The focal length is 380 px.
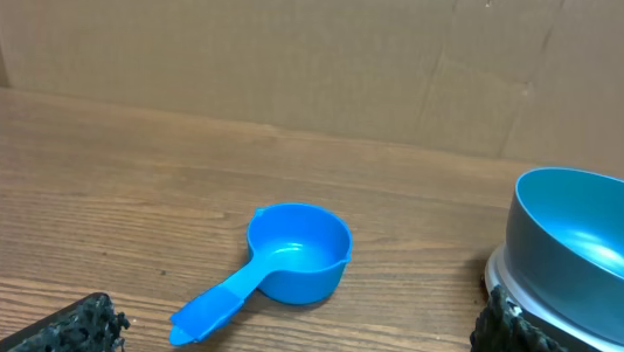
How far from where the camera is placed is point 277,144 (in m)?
0.547

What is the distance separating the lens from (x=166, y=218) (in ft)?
1.221

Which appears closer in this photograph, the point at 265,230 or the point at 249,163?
the point at 265,230

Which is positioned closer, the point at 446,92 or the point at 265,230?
the point at 265,230

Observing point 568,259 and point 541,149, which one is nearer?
point 568,259

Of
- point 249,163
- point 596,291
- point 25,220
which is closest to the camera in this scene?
point 596,291

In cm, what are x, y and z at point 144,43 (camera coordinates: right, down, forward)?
(-25.1, -19.7, 56.1)

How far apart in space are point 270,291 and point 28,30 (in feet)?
1.854

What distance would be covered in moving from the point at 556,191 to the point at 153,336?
1.209 ft

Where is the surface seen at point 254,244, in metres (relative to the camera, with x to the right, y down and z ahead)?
(-0.048, 0.057, 0.311)

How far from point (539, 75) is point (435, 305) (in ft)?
1.391

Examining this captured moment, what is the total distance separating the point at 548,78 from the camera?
567mm

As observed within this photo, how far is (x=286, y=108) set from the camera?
60.2 cm

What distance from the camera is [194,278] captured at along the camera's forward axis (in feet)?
1.017

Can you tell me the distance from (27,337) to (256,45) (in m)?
0.539

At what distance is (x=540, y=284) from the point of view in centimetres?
28.1

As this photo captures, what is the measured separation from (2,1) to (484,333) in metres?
0.724

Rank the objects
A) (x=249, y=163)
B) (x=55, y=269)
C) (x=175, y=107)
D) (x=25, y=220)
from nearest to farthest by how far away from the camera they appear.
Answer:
(x=55, y=269) → (x=25, y=220) → (x=249, y=163) → (x=175, y=107)

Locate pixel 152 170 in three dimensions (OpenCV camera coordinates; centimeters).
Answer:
(-19.0, -0.7, 44.6)

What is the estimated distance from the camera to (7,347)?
6.4 cm

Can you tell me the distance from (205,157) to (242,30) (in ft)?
0.653

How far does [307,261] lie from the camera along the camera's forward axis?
33.9 cm

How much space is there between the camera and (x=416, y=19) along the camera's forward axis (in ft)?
1.756
